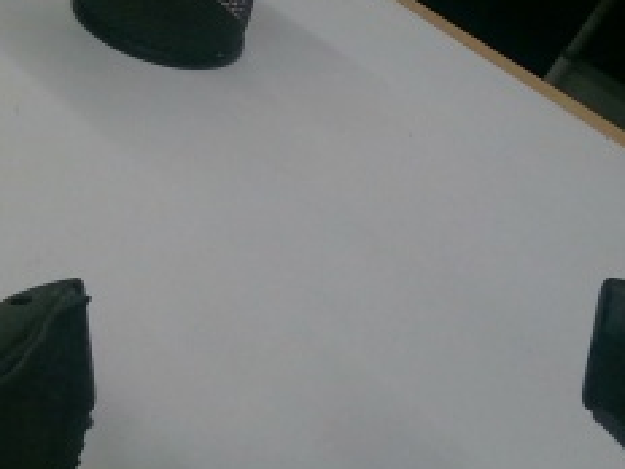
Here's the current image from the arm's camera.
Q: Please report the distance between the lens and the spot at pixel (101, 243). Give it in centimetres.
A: 17.8 cm
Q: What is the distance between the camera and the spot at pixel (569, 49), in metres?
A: 1.545 m
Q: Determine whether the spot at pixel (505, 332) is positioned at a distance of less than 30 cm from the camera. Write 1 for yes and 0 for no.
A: 1
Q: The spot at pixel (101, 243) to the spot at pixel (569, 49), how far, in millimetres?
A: 1616 mm
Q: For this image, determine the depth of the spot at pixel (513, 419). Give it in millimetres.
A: 185 mm
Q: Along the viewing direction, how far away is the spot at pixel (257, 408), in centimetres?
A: 15.5 cm
